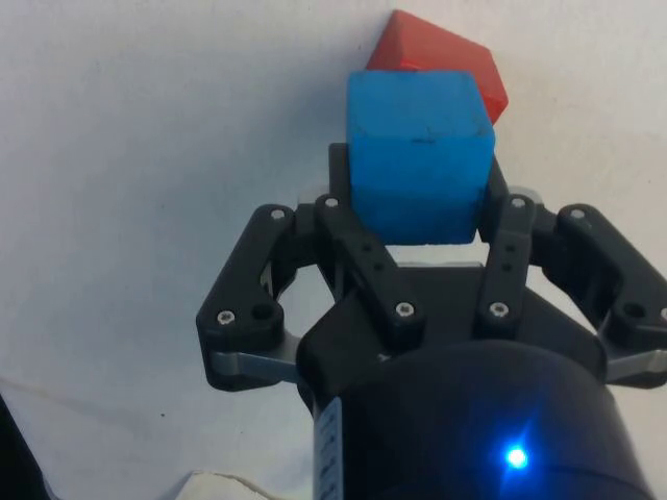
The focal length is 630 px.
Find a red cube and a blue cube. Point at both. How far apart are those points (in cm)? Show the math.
Red cube: at (447, 58), depth ≈ 26.8 cm
Blue cube: at (421, 145), depth ≈ 18.9 cm
Offset across the image ≈ 5.5 cm
Depth offset = 26.8 − 18.9 = 7.9 cm
Straight-line distance = √(offset across the image² + depth offset²) = √(5.5² + 7.9²) = 9.6 cm
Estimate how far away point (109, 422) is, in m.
0.517
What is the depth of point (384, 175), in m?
0.196
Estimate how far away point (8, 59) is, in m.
0.303
